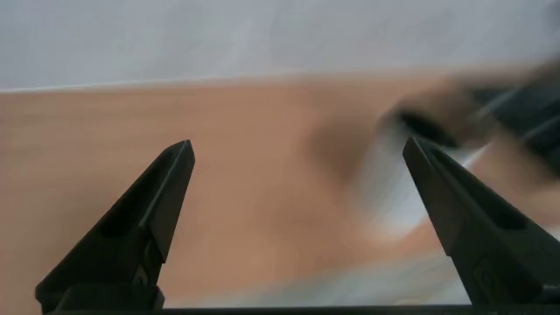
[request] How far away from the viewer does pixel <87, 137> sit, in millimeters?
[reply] 624 mm
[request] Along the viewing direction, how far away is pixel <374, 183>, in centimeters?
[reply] 45.3 cm
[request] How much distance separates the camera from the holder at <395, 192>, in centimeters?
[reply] 43.6 cm
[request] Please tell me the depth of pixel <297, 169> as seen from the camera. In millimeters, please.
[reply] 645 mm
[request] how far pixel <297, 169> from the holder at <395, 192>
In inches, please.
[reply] 9.9 in
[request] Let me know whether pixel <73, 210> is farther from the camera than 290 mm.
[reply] yes
